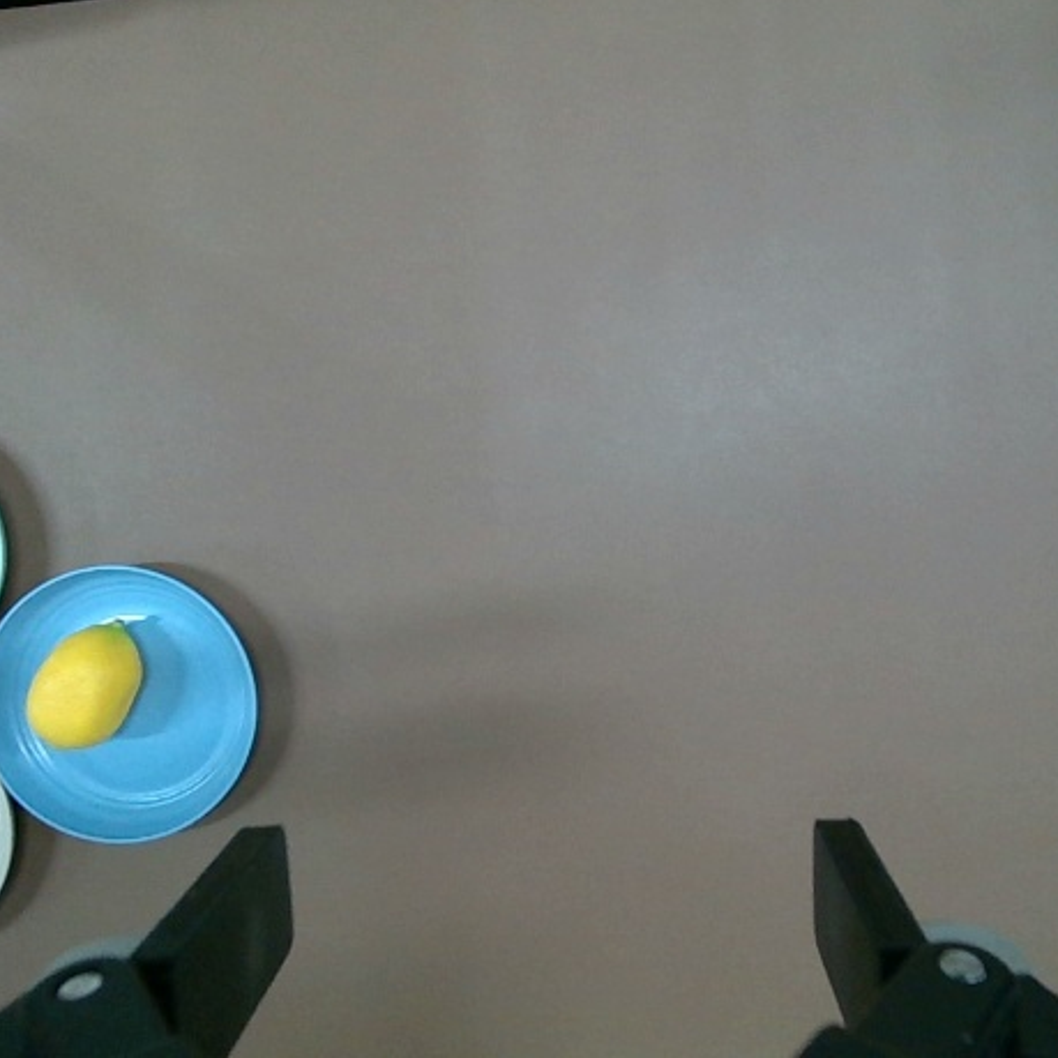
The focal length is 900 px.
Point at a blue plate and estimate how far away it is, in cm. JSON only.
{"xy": [194, 724], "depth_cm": 63.5}
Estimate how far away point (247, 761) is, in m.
0.648
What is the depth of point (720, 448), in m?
0.637
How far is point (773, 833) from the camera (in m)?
0.652
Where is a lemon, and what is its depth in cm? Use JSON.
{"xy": [84, 685], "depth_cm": 58.9}
